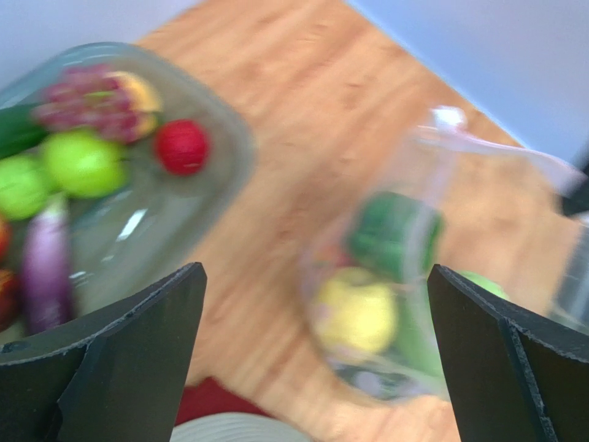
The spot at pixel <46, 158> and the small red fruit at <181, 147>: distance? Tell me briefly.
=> Best guess: 133 mm.
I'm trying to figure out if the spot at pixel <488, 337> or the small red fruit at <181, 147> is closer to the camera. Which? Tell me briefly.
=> Should be the spot at pixel <488, 337>.
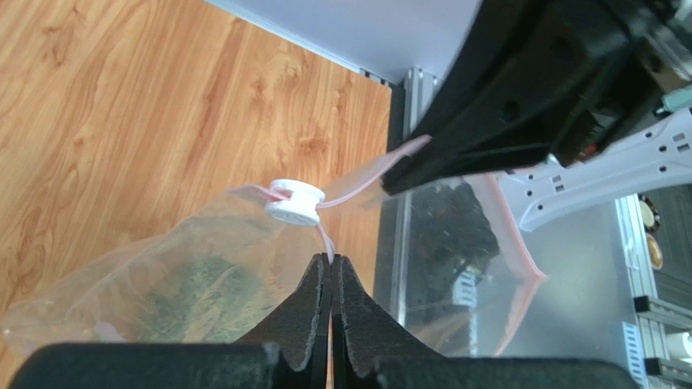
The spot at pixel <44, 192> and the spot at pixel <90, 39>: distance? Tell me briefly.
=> Best guess: 196 mm.
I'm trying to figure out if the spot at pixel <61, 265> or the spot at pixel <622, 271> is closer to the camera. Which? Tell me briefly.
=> Should be the spot at pixel <61, 265>.
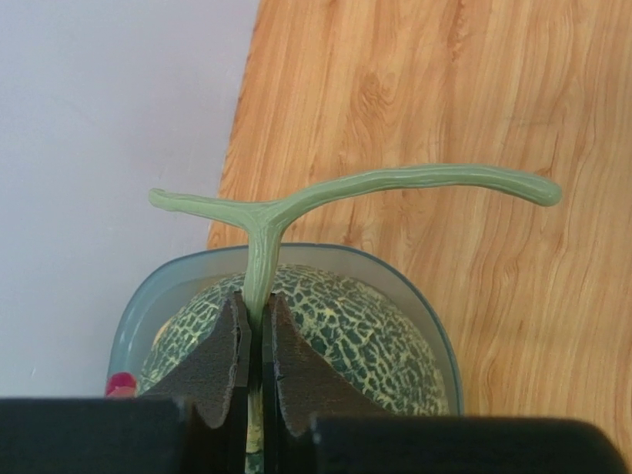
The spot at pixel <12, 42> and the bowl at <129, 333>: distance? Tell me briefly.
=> Best guess: 201 mm.
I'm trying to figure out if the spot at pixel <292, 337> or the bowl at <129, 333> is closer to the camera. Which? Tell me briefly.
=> Should be the spot at pixel <292, 337>.
